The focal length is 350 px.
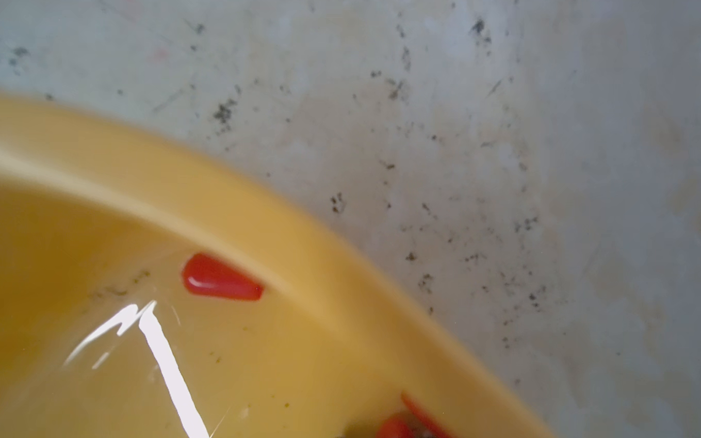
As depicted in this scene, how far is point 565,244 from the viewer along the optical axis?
94mm

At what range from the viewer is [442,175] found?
0.092 meters

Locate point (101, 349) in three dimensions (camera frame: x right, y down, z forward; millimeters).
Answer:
(-62, 31, 91)

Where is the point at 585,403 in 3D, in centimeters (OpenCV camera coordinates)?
(7.3, 5.3, 9.7)

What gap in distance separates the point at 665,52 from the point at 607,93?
0.76 inches

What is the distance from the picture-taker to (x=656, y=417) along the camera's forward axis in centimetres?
9.8

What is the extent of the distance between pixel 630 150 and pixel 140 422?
0.150 metres

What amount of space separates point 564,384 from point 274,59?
0.118 metres

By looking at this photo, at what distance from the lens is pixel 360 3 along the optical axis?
88mm

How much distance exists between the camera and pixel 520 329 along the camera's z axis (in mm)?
95

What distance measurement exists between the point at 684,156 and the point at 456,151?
0.068m

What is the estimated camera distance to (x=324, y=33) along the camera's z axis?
0.089 m

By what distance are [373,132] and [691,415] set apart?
0.435ft

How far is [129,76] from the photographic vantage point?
0.089 meters

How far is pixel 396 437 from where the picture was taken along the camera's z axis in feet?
0.298

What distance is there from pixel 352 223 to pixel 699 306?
110 millimetres

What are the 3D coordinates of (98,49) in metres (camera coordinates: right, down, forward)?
(-0.057, -0.036, 0.088)

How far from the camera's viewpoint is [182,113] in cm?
8.9
